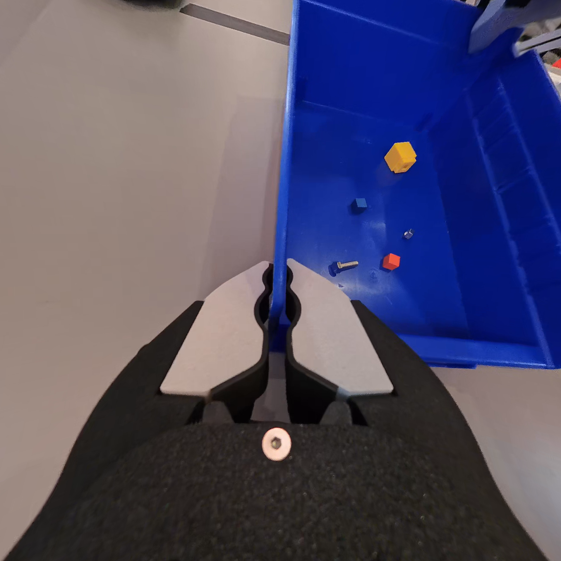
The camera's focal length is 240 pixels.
- Estimate how far pixel (x=25, y=44) lies from pixel (x=444, y=195) in the physical scene. (Unit: centimetres) Format: JSON
- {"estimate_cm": 44.4}
- Estimate how far pixel (x=538, y=24) lies from pixel (x=249, y=236) in the physical scene. (Unit: centimetres) Format: JSON
- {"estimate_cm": 38.9}
- Estimate how far pixel (x=513, y=279) lies from pixel (x=268, y=13) in the physical scene. (Unit: centimetres) Format: JSON
- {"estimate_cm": 42.9}
- How far from the camera would you say pixel (x=268, y=13) is (centimetres)? Format: JSON
- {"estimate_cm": 31.6}
- What's the camera depth reading for pixel (x=538, y=24) (centimetres)? Format: JSON
- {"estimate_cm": 25.4}
